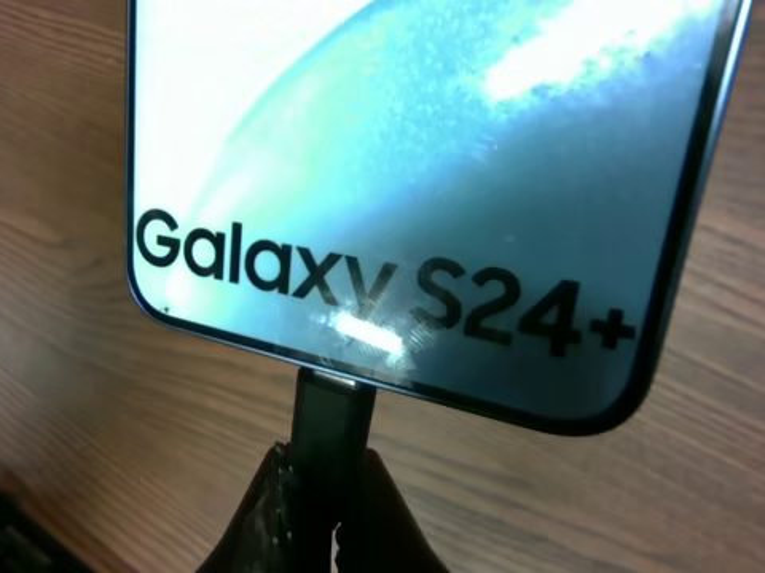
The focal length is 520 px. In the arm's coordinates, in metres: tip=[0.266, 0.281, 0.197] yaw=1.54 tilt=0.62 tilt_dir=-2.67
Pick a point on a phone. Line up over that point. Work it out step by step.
Phone: at (419, 161)
Spot straight below the gripper: (462, 385)
Gap right in the picture ≈ 0.022 m (as if seen from straight overhead; perspective puts the point's pixel left of the landing spot)
Gap up in the picture ≈ 0.046 m
Picture right, in the arm's axes = (cos(yaw), sin(yaw)) = (cos(1.54), sin(1.54)) = (0.031, 1.000)
Picture up, in the arm's axes = (-sin(yaw), cos(yaw)) = (-1.000, 0.031)
Move = gap right × picture right + gap up × picture up = 0.022 × (0.031, 1.000) + 0.046 × (-1.000, 0.031) = (-0.045, 0.023) m
Target = tip + move = (0.266, 0.281) + (-0.045, 0.023) = (0.221, 0.304) m
Distance to move = √((-0.045)² + 0.023²) = 0.051 m
Lined up already (within 0.02 m)? 0.051 ≥ 0.02, so no
